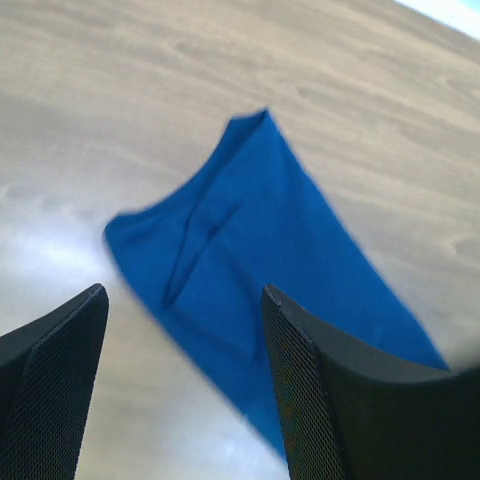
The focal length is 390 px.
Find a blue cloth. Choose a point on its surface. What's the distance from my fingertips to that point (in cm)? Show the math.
Where the fingertips would meet: pixel (181, 294), depth ≈ 14.9 cm
Blue cloth: pixel (250, 224), depth ≈ 33.7 cm
Ahead = object depth − fingertip depth = 33.7 − 14.9 = 18.8 cm
Right of the fingertips ≈ 5.1 cm
Down from the fingertips ≈ -3.6 cm
Distance = √(ahead² + right² + down²) = √(18.8² + 5.1² + (-3.6)²) = 19.8 cm
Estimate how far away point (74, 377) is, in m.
0.111
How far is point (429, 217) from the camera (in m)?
0.382
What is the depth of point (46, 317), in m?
0.109
